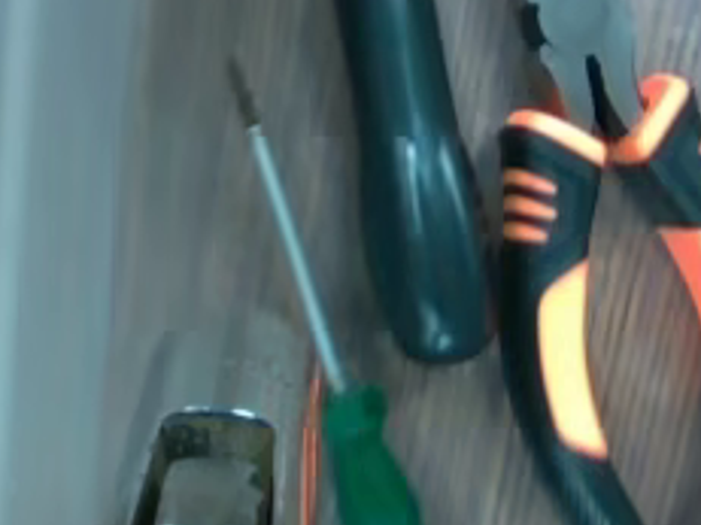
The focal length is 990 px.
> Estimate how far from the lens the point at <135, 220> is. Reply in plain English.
The depth is 19.4 cm.
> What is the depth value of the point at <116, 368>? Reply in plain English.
Approximately 19.7 cm.
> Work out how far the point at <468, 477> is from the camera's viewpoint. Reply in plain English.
Roughly 21.1 cm from the viewpoint.
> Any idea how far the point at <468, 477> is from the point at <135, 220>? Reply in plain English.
Straight line: 8.8 cm.
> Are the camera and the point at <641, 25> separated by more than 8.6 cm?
Yes
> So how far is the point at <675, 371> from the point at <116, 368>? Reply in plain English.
The distance is about 11.5 cm.
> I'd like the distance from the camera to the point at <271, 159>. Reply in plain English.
Its depth is about 19.8 cm.
